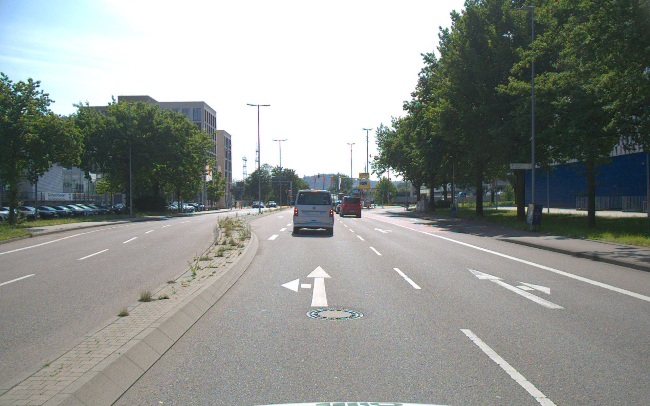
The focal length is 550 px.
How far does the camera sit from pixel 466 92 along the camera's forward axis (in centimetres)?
3533

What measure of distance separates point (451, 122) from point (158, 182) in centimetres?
4253

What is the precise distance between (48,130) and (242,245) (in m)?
25.3

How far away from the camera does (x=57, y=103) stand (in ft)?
121

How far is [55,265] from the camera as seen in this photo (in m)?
14.2

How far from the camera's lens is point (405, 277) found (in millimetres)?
10959

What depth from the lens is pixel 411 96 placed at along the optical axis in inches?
1905

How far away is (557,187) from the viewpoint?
211 feet

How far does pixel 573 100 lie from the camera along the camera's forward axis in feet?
85.7

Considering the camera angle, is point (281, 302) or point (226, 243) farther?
point (226, 243)

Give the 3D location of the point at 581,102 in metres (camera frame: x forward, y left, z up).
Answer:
(26.01, -11.95, 4.42)

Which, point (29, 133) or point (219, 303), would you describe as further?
point (29, 133)

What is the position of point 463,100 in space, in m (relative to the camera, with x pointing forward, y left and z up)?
(36.33, -8.83, 6.28)

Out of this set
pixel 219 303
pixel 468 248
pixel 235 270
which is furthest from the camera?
pixel 468 248

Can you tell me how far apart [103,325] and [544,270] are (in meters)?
9.30

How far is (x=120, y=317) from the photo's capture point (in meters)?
7.13

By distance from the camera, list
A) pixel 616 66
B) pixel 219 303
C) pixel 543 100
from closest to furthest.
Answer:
pixel 219 303 → pixel 616 66 → pixel 543 100

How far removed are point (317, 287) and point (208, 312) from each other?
2.71m

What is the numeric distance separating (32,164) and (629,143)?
113 ft

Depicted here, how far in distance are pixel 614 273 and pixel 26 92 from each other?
119 feet

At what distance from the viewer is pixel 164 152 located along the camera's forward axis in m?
53.1

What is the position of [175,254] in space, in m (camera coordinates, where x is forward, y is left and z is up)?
(15.61, 4.42, -1.50)

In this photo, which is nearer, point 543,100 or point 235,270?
point 235,270
